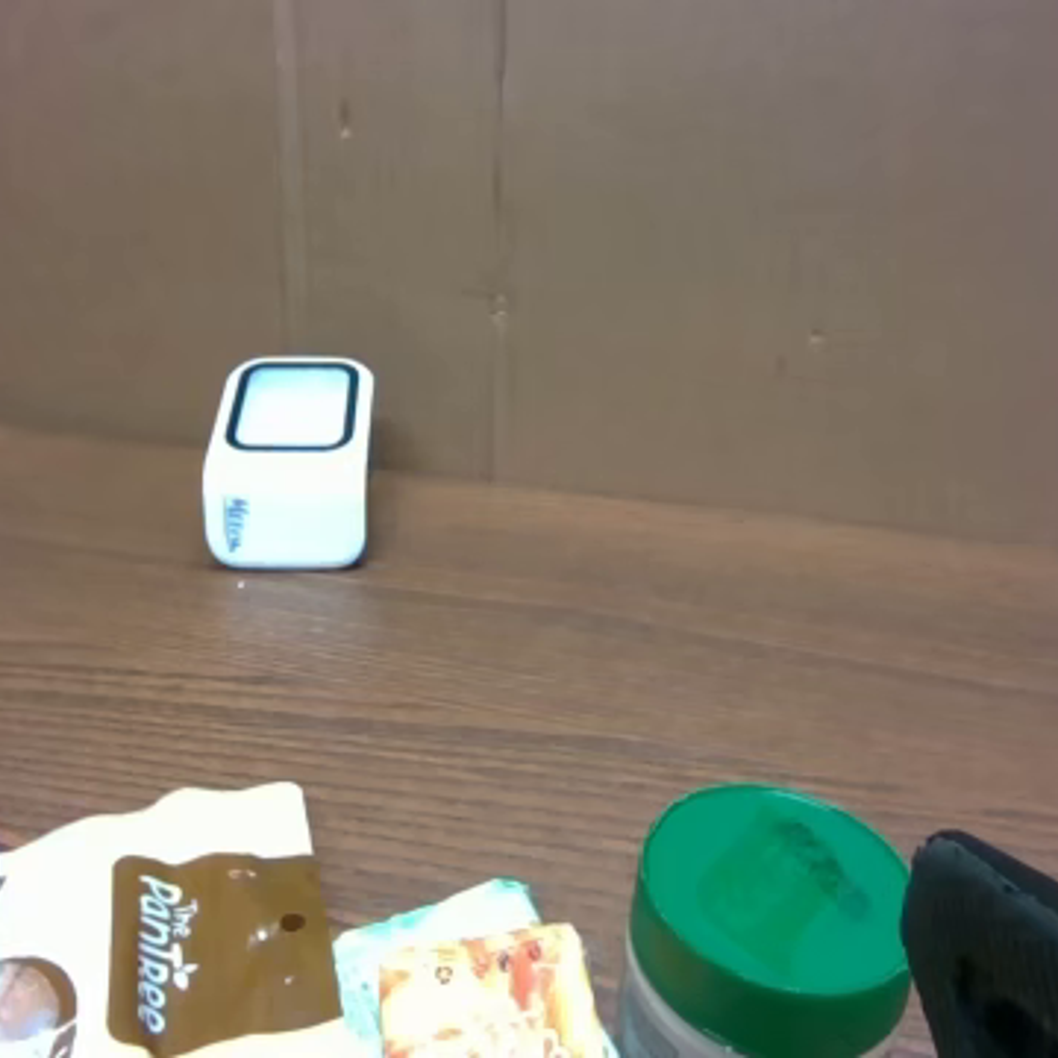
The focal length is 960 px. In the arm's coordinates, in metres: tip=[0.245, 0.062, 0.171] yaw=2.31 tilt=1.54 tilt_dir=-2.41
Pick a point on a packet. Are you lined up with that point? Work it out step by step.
Packet: pixel (157, 944)
Where the gripper would land if it went straight down: below the picture
Offset right in the picture ≈ -0.086 m
Offset up in the picture ≈ 0.124 m
Picture right, in the arm's axes = (cos(yaw), sin(yaw)) = (cos(2.31), sin(2.31)) = (-0.674, 0.739)
Picture up, in the arm's axes = (-sin(yaw), cos(yaw)) = (-0.739, -0.674)
Move = offset right · picture right + offset up · picture up = -0.086 · (-0.674, 0.739) + 0.124 · (-0.739, -0.674) = (-0.034, -0.147) m
Goal = tip + move = (0.245, 0.062) + (-0.034, -0.147) = (0.211, -0.085) m
Distance to move = √((-0.034)² + (-0.147)²) = 0.151 m
Lined up (within 0.02 m)? 0.151 ≥ 0.02, so no
